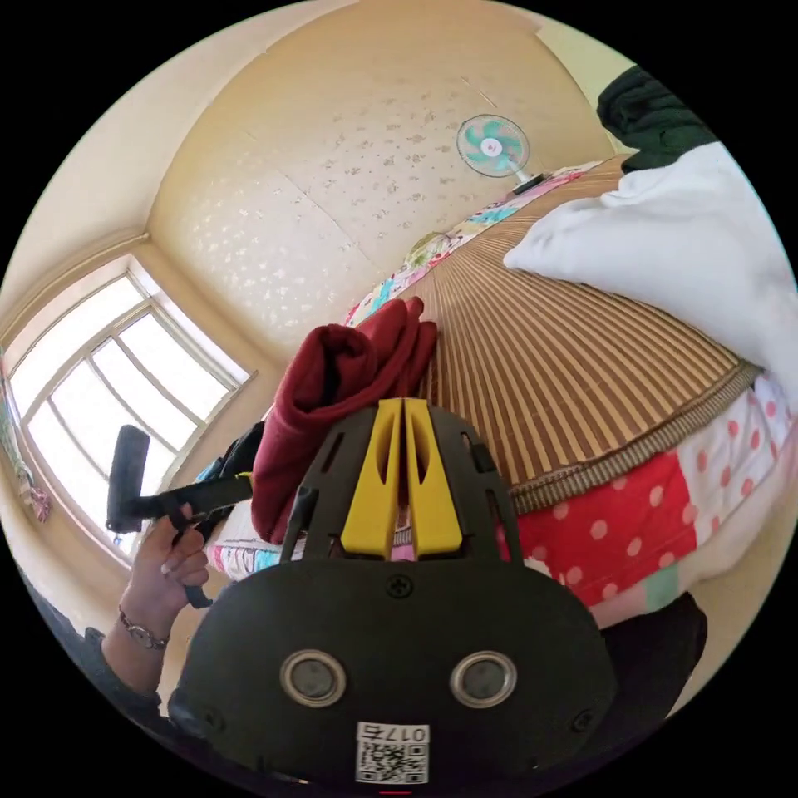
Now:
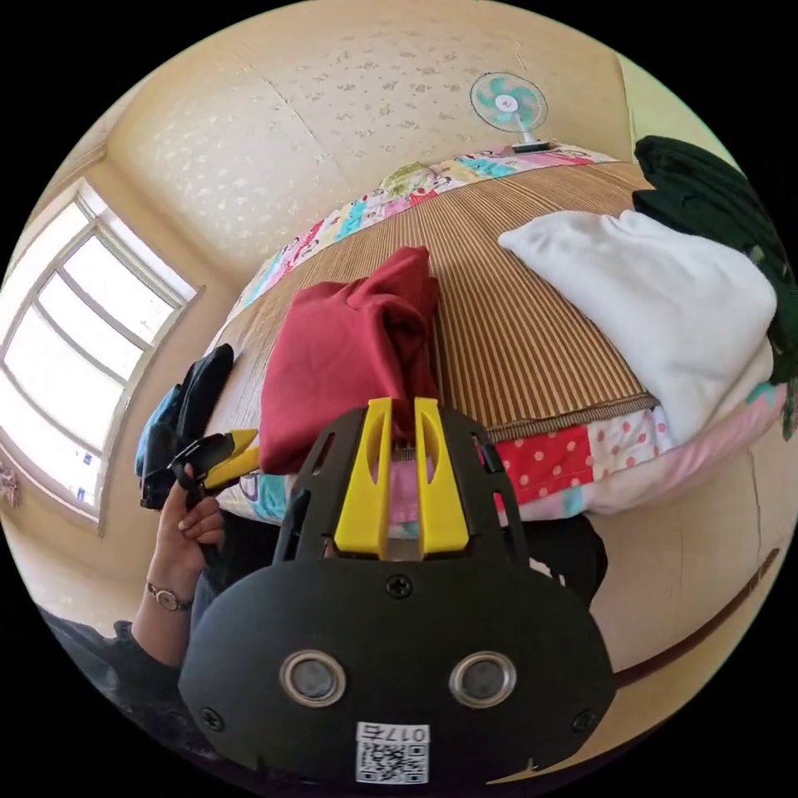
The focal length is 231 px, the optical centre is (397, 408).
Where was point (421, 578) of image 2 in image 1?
on the gripper
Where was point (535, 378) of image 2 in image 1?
[575, 396]
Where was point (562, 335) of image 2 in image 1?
[599, 329]
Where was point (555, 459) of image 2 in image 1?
[630, 527]
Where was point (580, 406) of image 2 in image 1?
[658, 420]
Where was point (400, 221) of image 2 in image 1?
[419, 285]
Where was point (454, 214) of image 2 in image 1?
[464, 261]
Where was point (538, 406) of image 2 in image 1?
[587, 438]
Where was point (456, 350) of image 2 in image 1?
[463, 389]
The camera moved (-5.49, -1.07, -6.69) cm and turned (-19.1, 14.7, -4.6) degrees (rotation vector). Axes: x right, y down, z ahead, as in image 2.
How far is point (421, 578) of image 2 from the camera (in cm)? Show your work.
Same point in image 1: it moves with the camera, so can't triangulate
Depth ~ 4.5 cm
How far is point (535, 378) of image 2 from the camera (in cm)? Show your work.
Same point in image 1: (575, 396)
Lens distortion: too large to triangulate
Depth ~ 18.7 cm
